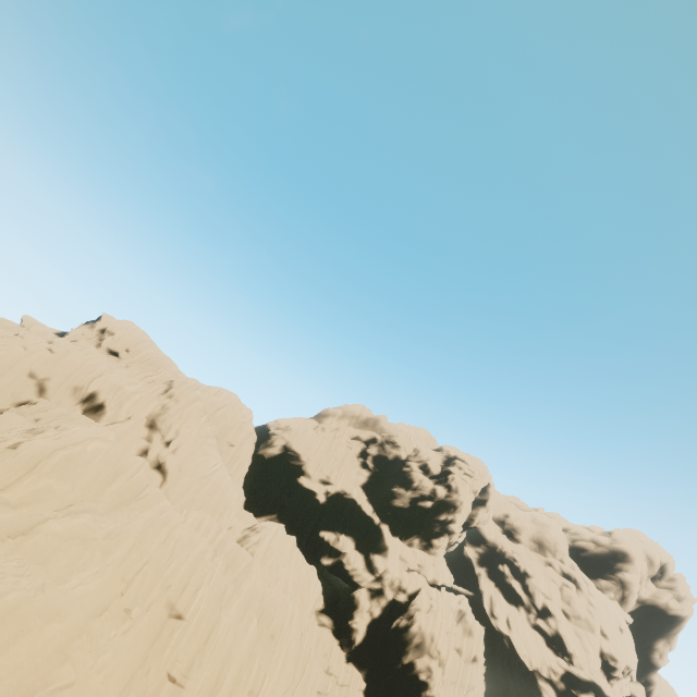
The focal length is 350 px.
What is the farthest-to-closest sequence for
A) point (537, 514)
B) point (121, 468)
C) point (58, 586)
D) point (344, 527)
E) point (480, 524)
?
point (537, 514), point (480, 524), point (344, 527), point (121, 468), point (58, 586)

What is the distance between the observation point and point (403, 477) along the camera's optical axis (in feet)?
188

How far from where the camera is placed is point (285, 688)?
27047 mm

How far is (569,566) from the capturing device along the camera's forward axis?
65500 mm

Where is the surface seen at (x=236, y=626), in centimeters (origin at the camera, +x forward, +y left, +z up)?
(2480, 794, -1980)

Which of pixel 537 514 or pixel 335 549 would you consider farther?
pixel 537 514

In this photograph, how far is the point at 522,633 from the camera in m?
52.7

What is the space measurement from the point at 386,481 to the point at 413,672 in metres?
23.5

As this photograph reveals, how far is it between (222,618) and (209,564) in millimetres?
3782

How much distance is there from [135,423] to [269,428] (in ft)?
88.5

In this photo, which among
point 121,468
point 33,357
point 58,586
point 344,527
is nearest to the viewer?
point 58,586

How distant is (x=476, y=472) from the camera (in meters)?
58.2

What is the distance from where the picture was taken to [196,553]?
83.9ft

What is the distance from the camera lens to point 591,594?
59.9 metres

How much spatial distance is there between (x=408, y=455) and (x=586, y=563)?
50692mm

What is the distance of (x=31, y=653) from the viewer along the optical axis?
36.7 ft

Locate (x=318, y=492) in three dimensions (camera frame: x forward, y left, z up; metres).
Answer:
(54.25, 4.66, -22.46)

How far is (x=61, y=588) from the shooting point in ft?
48.2

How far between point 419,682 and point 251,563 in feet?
97.5

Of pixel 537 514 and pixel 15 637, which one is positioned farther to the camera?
pixel 537 514

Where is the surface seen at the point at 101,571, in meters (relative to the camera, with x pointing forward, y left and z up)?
(17.83, 12.62, -11.39)

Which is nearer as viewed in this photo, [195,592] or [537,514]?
[195,592]

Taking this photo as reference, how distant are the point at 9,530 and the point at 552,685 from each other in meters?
65.7
